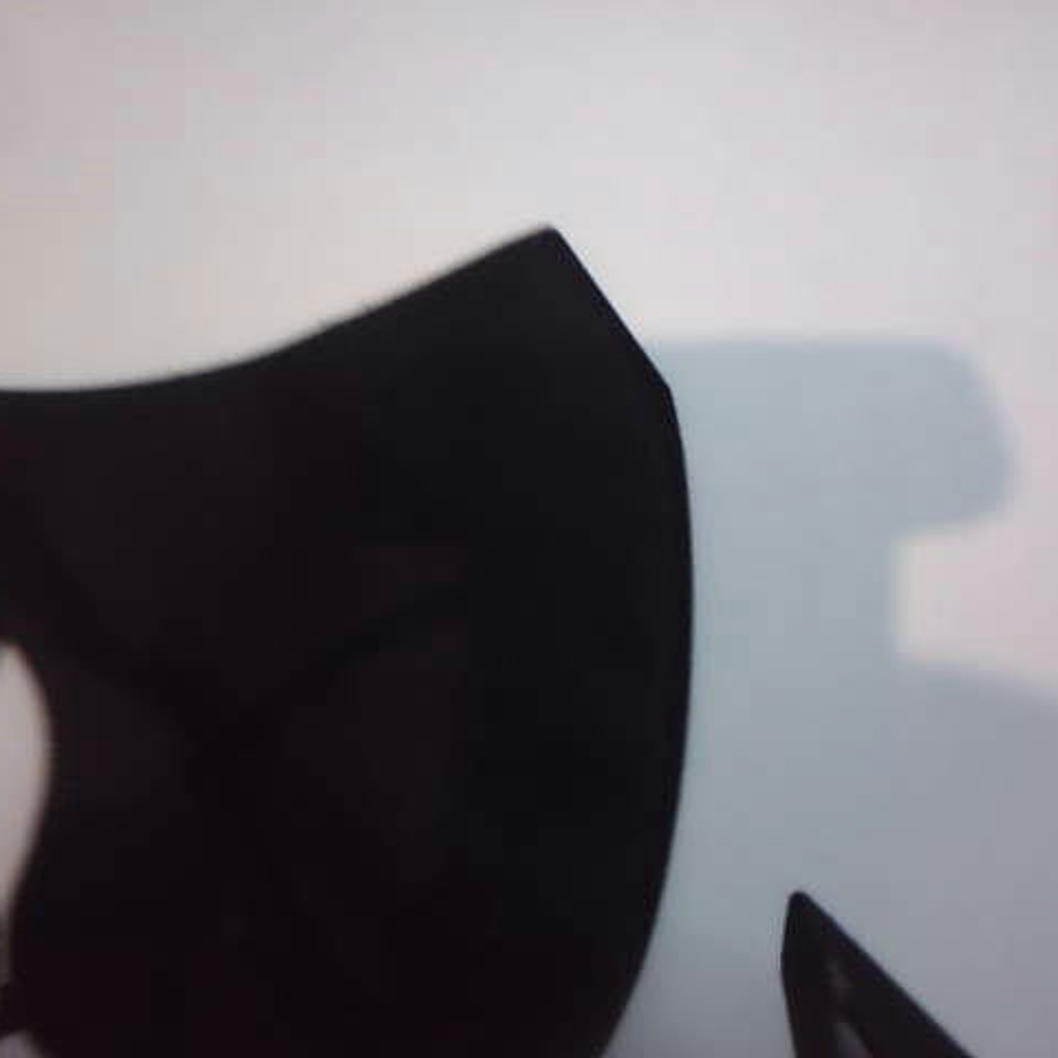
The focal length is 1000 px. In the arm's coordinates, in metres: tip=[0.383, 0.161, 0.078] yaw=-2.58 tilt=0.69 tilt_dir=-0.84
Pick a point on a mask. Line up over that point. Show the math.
Mask: pixel (380, 706)
Where the gripper would land: (452, 843)
Gap right in the image ≈ -0.010 m
Gap up in the image ≈ 0.017 m
Image right, in the arm's axes = (cos(yaw), sin(yaw)) = (cos(-2.58), sin(-2.58)) = (-0.846, -0.533)
Image up, in the arm's axes = (-sin(yaw), cos(yaw)) = (0.533, -0.846)
Move = gap right · image right + gap up · image up = -0.010 · (-0.846, -0.533) + 0.017 · (0.533, -0.846) = (0.018, -0.009) m
Target = tip + move = (0.383, 0.161) + (0.018, -0.009) = (0.401, 0.152) m
Distance to move = √(0.018² + (-0.009)²) = 0.02012 m
Already lined up (within 0.02 m)? 0.02012 ≥ 0.02, so no
